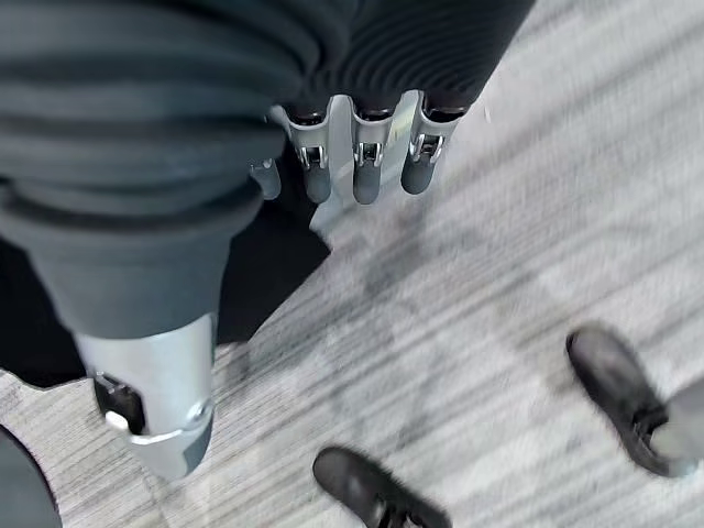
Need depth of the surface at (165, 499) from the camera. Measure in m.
Approx. 0.507 m
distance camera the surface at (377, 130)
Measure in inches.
Approx. 5.0 in
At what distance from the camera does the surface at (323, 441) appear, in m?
Approx. 0.465 m
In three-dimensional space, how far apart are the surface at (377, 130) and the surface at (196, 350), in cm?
Approx. 10.2 cm
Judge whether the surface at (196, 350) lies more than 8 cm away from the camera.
No
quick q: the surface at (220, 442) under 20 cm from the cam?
No
